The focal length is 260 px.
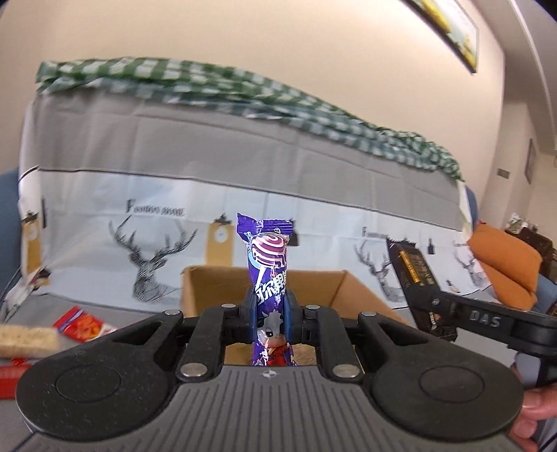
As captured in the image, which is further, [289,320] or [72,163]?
[72,163]

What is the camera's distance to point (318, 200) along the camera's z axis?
0.666 m

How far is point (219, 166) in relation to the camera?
55.8 cm

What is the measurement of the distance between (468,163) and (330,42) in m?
1.198

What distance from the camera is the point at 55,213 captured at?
1.327 feet

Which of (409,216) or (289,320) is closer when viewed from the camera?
(289,320)

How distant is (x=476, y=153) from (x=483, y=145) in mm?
155

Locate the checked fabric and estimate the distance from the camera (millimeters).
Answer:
(243,101), 541 millimeters

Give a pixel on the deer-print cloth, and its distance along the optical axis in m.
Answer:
(146, 264), 0.487 m

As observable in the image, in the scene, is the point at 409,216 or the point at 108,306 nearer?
the point at 108,306

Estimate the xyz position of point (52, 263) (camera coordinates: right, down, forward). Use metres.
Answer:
(-0.450, 0.062, 0.388)

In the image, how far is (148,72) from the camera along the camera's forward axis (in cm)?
41.8

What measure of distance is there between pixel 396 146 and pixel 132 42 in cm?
91.1

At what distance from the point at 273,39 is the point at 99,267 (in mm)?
790

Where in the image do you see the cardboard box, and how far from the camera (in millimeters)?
(327, 288), 447 millimeters

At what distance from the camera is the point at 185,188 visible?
531 mm

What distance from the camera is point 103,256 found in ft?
1.449

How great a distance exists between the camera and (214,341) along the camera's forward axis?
73mm

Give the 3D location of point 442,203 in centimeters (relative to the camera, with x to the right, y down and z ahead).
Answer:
(75.5, -13.1, 95.4)

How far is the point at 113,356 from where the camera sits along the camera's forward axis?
59 mm
